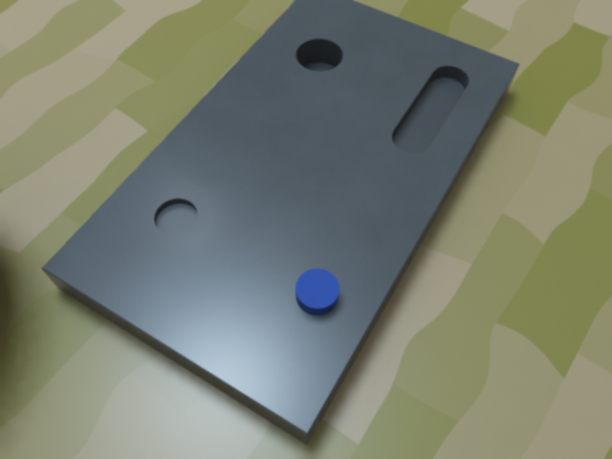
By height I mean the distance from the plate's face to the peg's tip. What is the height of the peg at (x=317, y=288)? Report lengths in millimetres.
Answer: 7
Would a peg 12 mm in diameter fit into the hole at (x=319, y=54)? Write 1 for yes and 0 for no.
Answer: 1
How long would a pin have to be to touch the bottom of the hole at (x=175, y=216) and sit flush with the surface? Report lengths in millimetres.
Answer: 4
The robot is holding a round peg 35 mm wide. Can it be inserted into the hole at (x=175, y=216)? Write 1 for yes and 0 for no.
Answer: 0
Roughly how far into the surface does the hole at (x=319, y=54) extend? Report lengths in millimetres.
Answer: 16
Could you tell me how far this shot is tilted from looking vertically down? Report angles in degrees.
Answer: 31
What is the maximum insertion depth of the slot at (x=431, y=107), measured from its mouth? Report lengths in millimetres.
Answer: 8
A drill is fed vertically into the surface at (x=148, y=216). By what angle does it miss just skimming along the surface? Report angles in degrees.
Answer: 89
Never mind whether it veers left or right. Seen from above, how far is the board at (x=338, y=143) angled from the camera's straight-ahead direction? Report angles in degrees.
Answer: 30
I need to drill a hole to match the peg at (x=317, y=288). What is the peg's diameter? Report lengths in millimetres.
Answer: 16
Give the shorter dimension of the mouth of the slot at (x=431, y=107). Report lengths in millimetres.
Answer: 18
